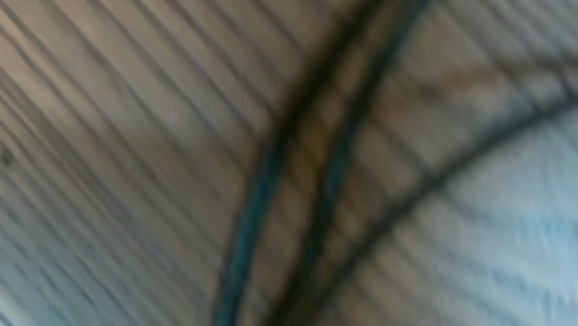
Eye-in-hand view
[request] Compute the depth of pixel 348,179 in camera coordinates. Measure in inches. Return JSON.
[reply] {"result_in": 6.3}
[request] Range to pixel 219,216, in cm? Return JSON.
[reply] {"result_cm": 16.2}
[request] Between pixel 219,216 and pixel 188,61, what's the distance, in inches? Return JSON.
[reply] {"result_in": 1.5}
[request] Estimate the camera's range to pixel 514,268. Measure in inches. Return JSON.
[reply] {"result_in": 6.3}
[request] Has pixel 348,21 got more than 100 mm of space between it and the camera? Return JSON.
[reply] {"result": true}
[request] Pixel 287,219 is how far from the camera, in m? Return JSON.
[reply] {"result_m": 0.161}
